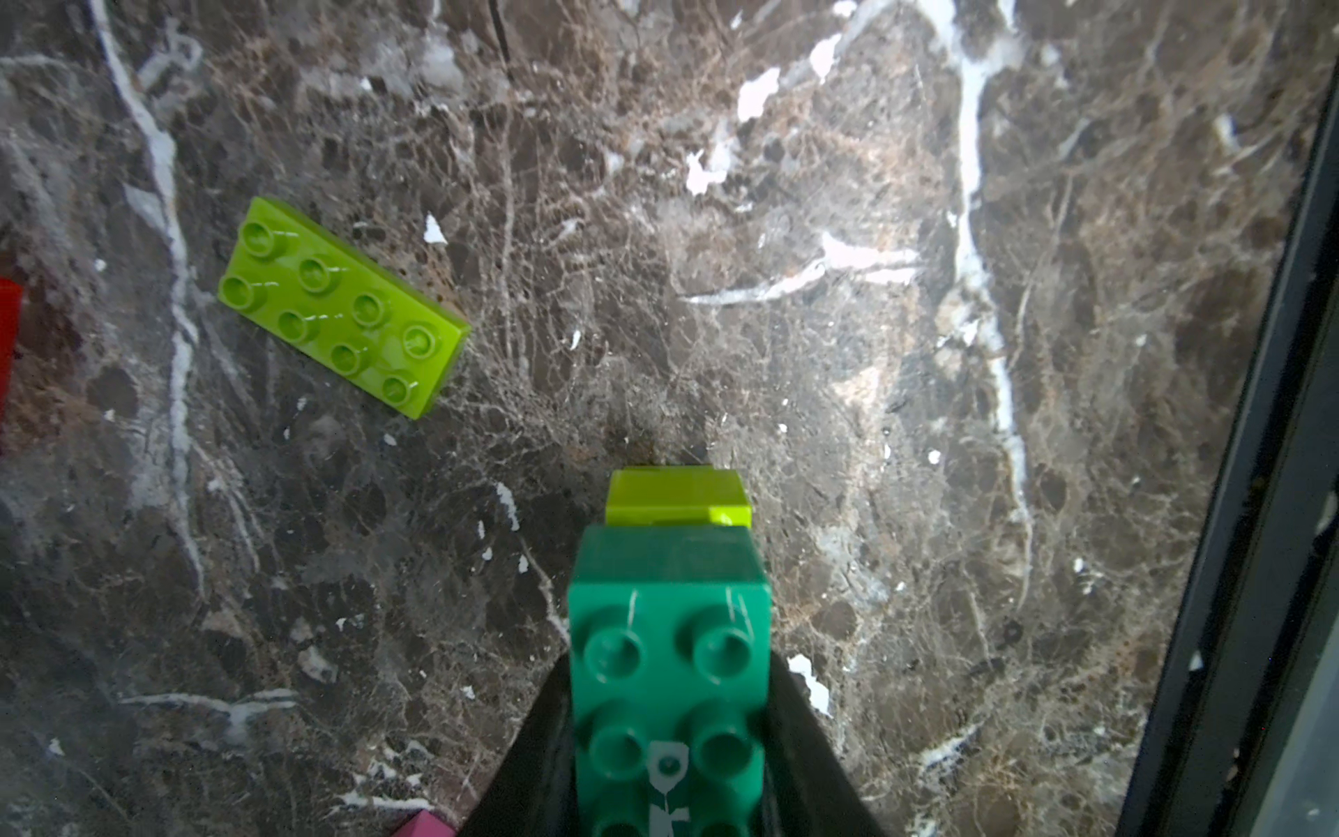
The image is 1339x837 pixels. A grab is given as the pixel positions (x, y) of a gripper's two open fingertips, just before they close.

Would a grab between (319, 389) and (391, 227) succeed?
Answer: Yes

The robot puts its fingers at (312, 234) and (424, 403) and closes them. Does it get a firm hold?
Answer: No

